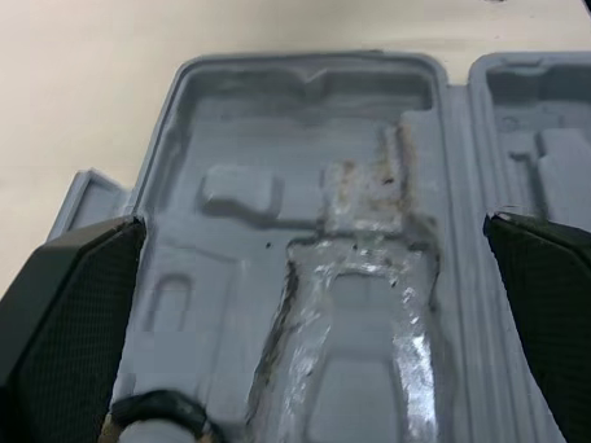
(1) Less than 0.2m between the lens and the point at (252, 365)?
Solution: yes
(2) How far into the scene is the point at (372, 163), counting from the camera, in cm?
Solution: 20.9
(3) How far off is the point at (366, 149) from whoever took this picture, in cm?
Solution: 21.4
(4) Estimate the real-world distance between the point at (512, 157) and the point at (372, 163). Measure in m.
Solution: 0.054
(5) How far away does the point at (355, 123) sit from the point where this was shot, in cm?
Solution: 22.3
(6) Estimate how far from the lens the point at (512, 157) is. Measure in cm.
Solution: 19.8
